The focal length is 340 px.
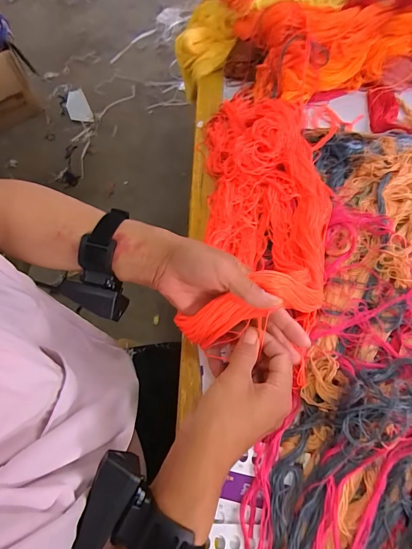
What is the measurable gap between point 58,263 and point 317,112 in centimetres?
46.4

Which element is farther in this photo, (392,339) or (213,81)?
(213,81)

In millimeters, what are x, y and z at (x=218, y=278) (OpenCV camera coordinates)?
(11, 3, 314)

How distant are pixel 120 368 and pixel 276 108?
0.424m

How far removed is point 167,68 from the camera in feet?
5.983

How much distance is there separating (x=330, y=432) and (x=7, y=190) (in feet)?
1.349

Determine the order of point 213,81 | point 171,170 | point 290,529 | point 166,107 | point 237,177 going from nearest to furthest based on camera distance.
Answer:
point 290,529 → point 237,177 → point 213,81 → point 171,170 → point 166,107

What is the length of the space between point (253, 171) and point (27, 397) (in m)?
0.371

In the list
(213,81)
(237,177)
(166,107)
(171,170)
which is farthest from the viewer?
(166,107)

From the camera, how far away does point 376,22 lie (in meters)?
0.517

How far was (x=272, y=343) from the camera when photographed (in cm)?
32.5

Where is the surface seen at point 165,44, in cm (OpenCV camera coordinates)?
(-23.2, -130.8, 193.2)

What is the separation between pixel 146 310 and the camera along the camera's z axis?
1.128 meters

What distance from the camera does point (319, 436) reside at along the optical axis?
0.329 m

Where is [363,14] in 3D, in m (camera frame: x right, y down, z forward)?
(0.237, -0.394, 0.514)

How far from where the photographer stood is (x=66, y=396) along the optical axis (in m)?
0.302

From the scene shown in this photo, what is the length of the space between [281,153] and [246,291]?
0.244 metres

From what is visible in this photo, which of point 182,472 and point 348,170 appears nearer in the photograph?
point 182,472

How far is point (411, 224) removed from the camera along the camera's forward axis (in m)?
0.396

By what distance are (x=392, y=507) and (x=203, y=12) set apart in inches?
30.32

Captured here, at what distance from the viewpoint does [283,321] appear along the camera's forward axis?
1.074ft

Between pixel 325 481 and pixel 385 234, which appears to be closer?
pixel 325 481

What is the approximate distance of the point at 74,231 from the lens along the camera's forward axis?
345 millimetres
